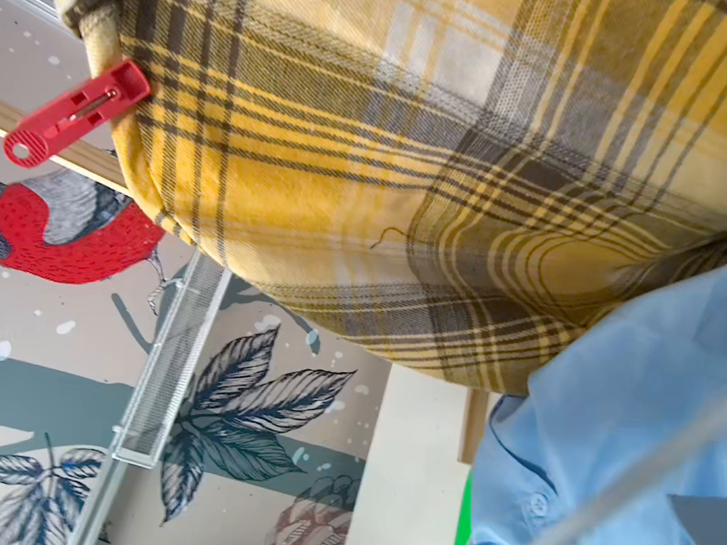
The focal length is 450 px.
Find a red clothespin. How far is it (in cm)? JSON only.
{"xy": [51, 129], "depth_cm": 16.8}
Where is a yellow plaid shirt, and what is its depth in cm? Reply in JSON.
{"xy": [465, 129], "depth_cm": 19.7}
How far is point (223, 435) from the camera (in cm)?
73.6
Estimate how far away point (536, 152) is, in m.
0.199
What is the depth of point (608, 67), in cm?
18.4
